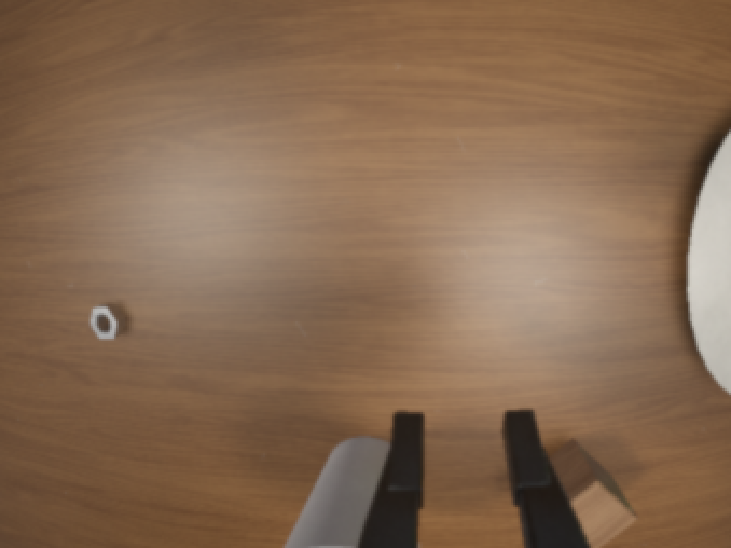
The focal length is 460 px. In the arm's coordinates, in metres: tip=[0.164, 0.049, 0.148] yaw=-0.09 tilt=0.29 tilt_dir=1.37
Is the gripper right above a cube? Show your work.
Cube: at (591, 495)
Going straight down, the gripper lands at: (445, 327)
Gap right in the image ≈ 0.074 m
Gap up in the image ≈ -0.082 m
Image right, in the arm's axes = (cos(yaw), sin(yaw)) = (cos(-0.09), sin(-0.09)) = (0.996, -0.090)
Image up, in the arm's axes = (-sin(yaw), cos(yaw)) = (0.090, 0.996)
Move = gap right * image right + gap up * image up = 0.074 * (0.996, -0.090) + (-0.082) * (0.090, 0.996) = (0.066, -0.088) m
New position = tip + move = (0.164, 0.049) + (0.066, -0.088) = (0.230, -0.039) m
Length of the move = sqrt(0.066^2 + (-0.088)^2) = 0.110 m
Lined up (within 0.02 m)? 0.110 >= 0.02, so no
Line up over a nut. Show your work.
Nut: at (102, 320)
Going straight down, the gripper lands at: (445, 327)
Gap right in the image ≈ -0.206 m
Gap up in the image ≈ 0.001 m
Image right, in the arm's axes = (cos(yaw), sin(yaw)) = (cos(-0.09), sin(-0.09)) = (0.996, -0.090)
Image up, in the arm's axes = (-sin(yaw), cos(yaw)) = (0.090, 0.996)
Move = gap right * image right + gap up * image up = -0.206 * (0.996, -0.090) + 0.001 * (0.090, 0.996) = (-0.205, 0.020) m
New position = tip + move = (0.164, 0.049) + (-0.205, 0.020) = (-0.041, 0.069) m
Length of the move = sqrt((-0.205)^2 + 0.020^2) = 0.206 m
Lined up to begin with (within 0.02 m)? 0.206 >= 0.02, so no
